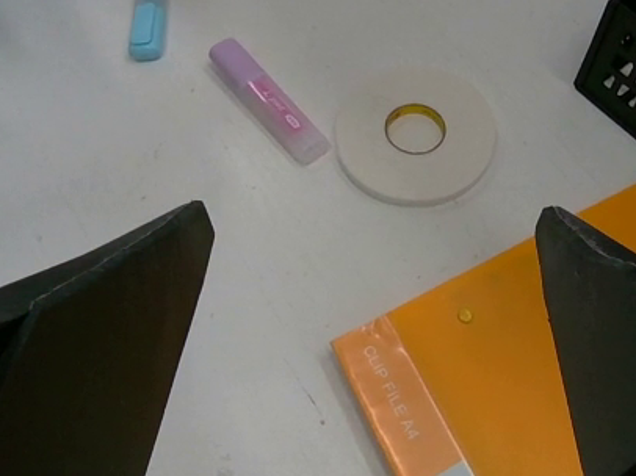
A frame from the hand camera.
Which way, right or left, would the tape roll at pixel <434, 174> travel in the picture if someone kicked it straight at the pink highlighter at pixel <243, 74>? Left
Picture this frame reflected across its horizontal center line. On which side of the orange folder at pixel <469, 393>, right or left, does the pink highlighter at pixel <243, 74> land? Left
